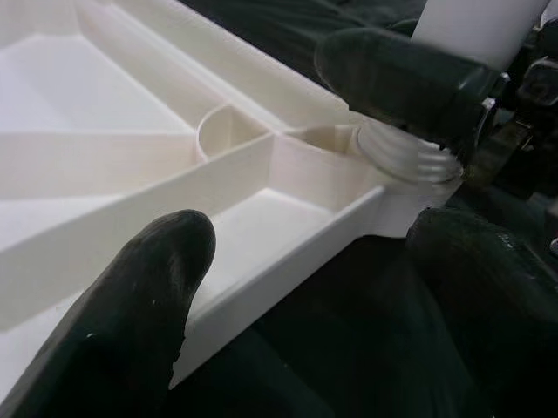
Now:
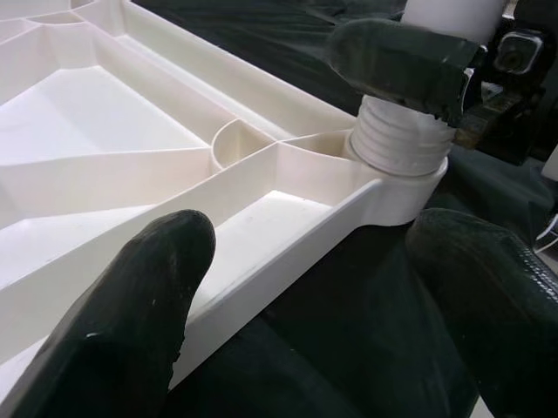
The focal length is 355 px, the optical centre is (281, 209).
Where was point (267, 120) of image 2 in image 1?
[263, 109]
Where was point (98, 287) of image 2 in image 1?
on the gripper
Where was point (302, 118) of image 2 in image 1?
[302, 110]
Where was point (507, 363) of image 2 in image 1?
on the gripper
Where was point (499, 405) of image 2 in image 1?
on the gripper
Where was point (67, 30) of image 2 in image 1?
out of view
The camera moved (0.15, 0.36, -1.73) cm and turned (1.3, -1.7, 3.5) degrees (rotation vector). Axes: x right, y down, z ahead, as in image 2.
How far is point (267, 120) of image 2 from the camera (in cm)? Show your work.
Same point in image 1: (263, 109)
Lens distortion: small
With the camera's turn undone = (263, 109) rotated by (-1.3, 1.7, -3.5) degrees = (268, 119)
Parallax in x = 268 - 267 = 1 px, too small to triangulate
Estimated depth ≈ 22.0 cm
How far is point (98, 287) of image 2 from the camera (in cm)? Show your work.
Same point in image 1: it moves with the camera, so can't triangulate
Estimated depth ≈ 6.2 cm
